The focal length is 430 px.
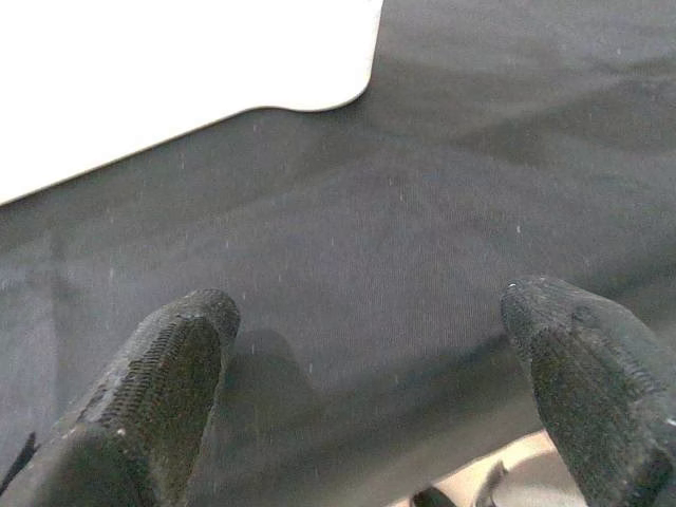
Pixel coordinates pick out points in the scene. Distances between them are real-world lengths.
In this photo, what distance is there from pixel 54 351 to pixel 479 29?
0.265m

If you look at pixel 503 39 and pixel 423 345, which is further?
pixel 503 39

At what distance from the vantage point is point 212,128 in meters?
0.197

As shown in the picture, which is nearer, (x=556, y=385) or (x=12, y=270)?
(x=556, y=385)

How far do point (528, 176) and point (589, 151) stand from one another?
3.6 centimetres

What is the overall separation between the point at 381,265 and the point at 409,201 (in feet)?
0.113

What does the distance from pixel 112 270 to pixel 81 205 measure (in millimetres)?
41

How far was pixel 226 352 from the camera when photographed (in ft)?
0.308

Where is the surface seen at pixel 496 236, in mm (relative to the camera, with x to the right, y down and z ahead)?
(55, -6, 153)

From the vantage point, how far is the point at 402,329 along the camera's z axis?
130mm

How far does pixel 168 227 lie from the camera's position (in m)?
0.162

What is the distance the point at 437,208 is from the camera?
163 mm

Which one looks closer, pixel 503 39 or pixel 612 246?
pixel 612 246

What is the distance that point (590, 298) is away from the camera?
77 mm

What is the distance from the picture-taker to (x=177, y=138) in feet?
0.632

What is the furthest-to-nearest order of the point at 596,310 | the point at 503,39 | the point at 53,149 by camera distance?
the point at 503,39 → the point at 53,149 → the point at 596,310

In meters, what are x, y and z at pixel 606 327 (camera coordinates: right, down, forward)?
(0.043, 0.012, 0.069)

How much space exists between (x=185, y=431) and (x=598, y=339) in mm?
70

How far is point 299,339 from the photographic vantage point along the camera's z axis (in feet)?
0.419

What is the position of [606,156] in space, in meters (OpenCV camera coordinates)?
(0.113, -0.041, 0.182)

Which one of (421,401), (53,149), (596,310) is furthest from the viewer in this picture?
(53,149)

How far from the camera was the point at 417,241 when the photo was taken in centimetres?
15.2

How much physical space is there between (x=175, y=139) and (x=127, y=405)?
0.156 m
